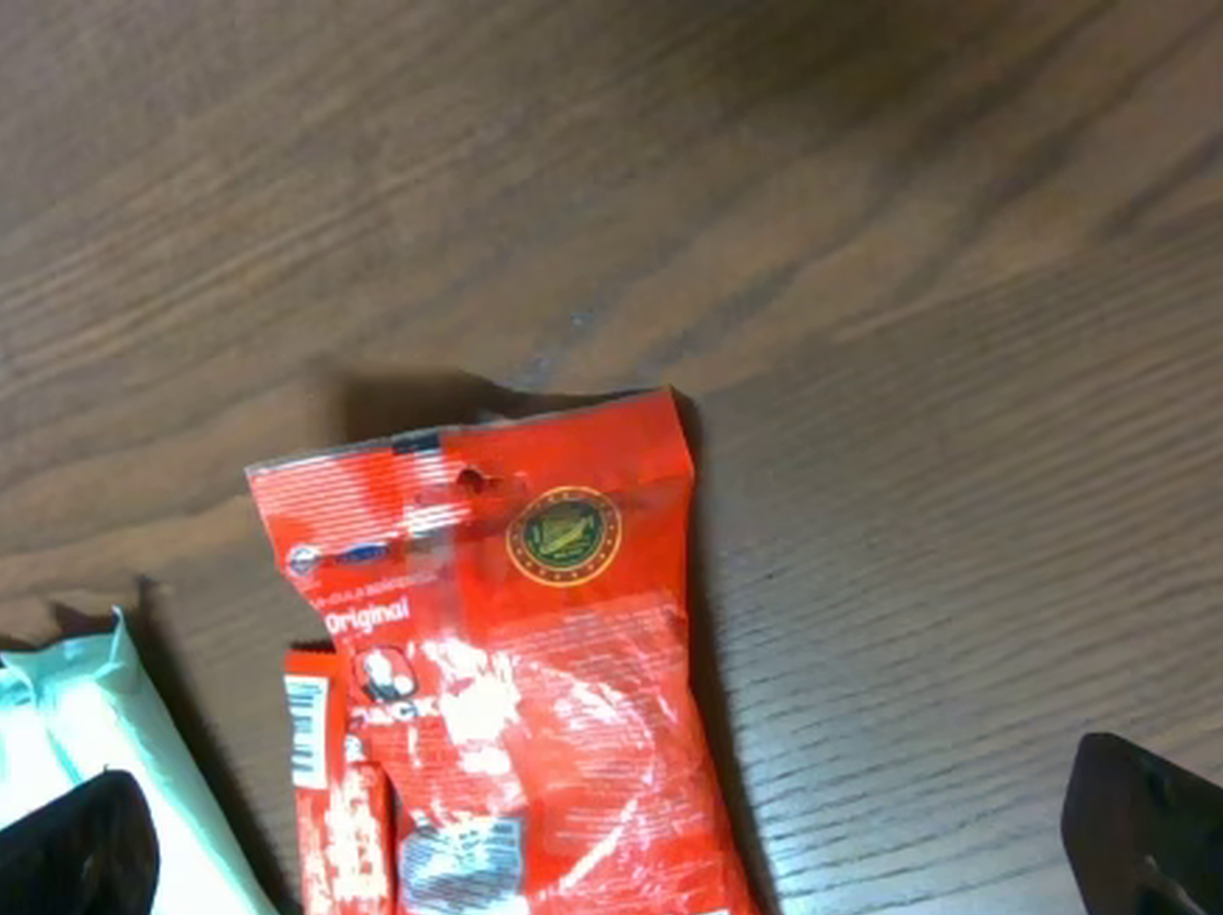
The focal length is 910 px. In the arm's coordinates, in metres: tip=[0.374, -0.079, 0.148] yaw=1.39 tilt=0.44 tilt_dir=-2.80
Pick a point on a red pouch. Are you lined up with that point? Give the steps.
Red pouch: pixel (342, 784)
Where the gripper would land: (719, 600)
Offset right in the image ~ -0.110 m
Offset up in the image ~ -0.059 m
Image right, in the arm's axes = (cos(yaw), sin(yaw)) = (cos(1.39), sin(1.39)) = (0.180, 0.984)
Image up, in the arm's axes = (-sin(yaw), cos(yaw)) = (-0.984, 0.180)
Move = offset right * image right + offset up * image up = -0.110 * (0.180, 0.984) + (-0.059) * (-0.984, 0.180) = (0.038, -0.119) m
Target = tip + move = (0.374, -0.079) + (0.038, -0.119) = (0.412, -0.198) m
Length of the move = sqrt(0.038**2 + (-0.119)**2) = 0.125 m
Lined up (within 0.02 m)? 0.125 >= 0.02, so no
